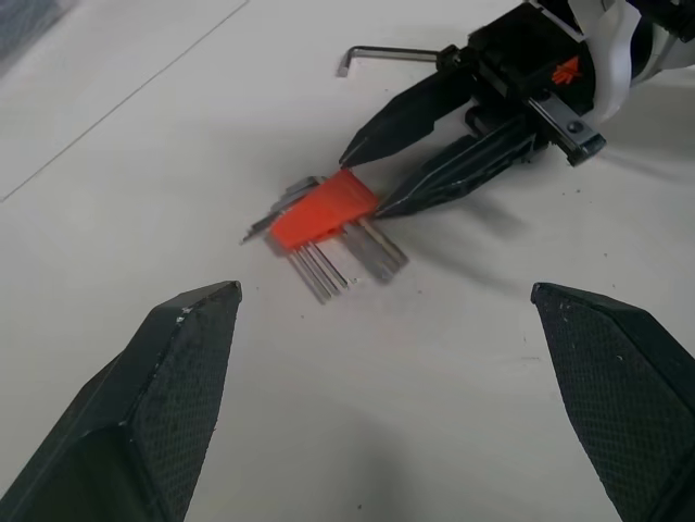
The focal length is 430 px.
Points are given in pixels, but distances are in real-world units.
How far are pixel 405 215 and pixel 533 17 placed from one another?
0.309 feet

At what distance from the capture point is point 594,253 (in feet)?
0.575

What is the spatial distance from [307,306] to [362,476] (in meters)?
0.065

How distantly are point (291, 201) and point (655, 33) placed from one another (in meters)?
0.157

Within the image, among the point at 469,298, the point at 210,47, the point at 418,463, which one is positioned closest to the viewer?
the point at 418,463

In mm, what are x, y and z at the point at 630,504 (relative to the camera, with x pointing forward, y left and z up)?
(68, -45, -38)

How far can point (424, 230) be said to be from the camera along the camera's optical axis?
0.186m

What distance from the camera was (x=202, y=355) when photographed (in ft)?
0.252

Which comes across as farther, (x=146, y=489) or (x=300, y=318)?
(x=300, y=318)

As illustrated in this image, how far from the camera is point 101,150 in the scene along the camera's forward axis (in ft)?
0.720

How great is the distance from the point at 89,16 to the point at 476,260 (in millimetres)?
304

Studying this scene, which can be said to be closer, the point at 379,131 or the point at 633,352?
the point at 633,352

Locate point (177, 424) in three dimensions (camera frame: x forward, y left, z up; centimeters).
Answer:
(6.7, 2.7, -2.5)

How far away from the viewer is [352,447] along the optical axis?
0.139 metres

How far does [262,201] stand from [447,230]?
85 mm

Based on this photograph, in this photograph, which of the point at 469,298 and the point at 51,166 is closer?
the point at 469,298

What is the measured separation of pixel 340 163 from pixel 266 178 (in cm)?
3.6

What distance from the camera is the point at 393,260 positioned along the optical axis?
0.179m

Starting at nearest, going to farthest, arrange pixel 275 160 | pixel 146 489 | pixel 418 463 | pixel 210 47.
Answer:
pixel 146 489 → pixel 418 463 → pixel 275 160 → pixel 210 47

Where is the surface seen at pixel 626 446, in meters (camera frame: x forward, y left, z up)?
(0.070, -0.046, -0.030)

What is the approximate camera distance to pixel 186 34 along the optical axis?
27.7 centimetres

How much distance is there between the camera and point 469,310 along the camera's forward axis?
166 mm

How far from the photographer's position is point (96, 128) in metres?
0.228
